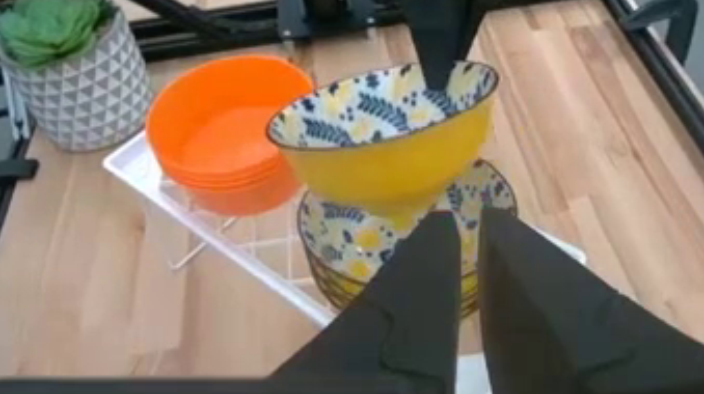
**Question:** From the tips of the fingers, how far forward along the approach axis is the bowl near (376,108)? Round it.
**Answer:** 28 centimetres

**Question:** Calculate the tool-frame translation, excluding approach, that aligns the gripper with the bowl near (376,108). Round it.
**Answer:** left: 3 centimetres; down: 8 centimetres

